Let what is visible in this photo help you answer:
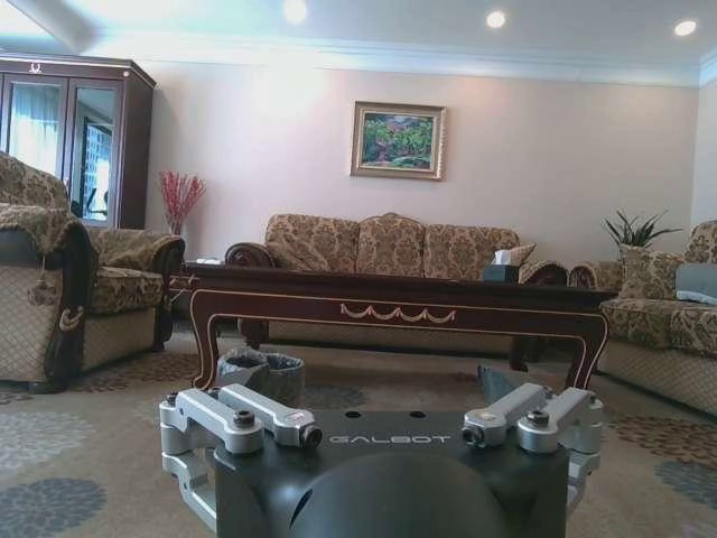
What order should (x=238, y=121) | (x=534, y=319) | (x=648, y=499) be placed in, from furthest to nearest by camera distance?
(x=238, y=121) → (x=534, y=319) → (x=648, y=499)

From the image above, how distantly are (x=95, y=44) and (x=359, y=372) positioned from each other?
3.791 metres

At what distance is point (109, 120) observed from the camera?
11.465ft

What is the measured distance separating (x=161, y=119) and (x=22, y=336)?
2.837 meters

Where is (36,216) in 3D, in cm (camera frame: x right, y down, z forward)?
(-104.3, -18.0, 143.2)

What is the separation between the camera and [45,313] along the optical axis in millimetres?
1554

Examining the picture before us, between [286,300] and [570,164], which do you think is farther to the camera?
[570,164]

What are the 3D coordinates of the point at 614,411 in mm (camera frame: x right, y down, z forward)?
(1074, 577, 1785)

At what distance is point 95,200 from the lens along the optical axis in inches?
139.77

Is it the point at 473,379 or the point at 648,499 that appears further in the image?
the point at 473,379

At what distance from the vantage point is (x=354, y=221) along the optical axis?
12.554ft

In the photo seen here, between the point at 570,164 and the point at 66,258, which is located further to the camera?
the point at 570,164

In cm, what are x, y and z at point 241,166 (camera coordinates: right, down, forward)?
(-97.7, -92.1, 383.8)

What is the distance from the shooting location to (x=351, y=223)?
140.64 inches

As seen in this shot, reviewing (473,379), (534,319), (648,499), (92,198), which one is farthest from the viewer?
(92,198)

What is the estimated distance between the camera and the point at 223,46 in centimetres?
383.3

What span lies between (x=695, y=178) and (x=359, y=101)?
299.4cm

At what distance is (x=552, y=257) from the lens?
3.775m

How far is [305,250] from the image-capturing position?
3.051 m

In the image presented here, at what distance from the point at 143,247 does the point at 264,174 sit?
171.9 cm

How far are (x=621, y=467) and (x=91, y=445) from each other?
58.09 inches

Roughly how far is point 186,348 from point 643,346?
2.428m

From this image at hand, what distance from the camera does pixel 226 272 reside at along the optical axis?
1.719 metres
